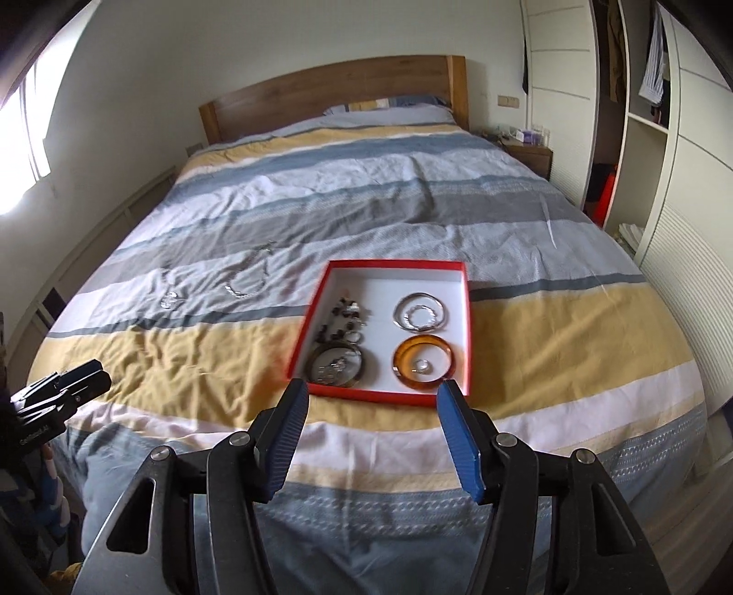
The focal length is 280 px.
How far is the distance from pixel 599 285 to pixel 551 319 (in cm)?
14.3

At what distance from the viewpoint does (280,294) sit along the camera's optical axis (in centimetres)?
45.0

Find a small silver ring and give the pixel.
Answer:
(421, 365)

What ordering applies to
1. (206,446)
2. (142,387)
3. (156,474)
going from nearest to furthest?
1. (156,474)
2. (206,446)
3. (142,387)

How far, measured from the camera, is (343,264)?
43.0 cm

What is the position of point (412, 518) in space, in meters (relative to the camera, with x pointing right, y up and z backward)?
(0.036, -0.187, -0.204)

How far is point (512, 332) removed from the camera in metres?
0.33

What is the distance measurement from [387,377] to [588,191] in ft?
5.46

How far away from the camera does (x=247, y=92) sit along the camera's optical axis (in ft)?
4.43

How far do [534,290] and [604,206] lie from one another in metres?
1.36

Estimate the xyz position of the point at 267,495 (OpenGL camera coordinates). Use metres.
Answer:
(-0.028, -0.049, -0.060)

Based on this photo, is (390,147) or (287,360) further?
(390,147)

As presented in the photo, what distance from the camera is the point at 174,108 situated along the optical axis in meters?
1.32

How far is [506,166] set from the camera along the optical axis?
0.74 m

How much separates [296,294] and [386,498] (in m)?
0.33

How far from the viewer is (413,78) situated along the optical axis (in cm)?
133.5

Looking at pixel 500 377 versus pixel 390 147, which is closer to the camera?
pixel 500 377

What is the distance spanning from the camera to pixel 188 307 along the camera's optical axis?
1.489 feet
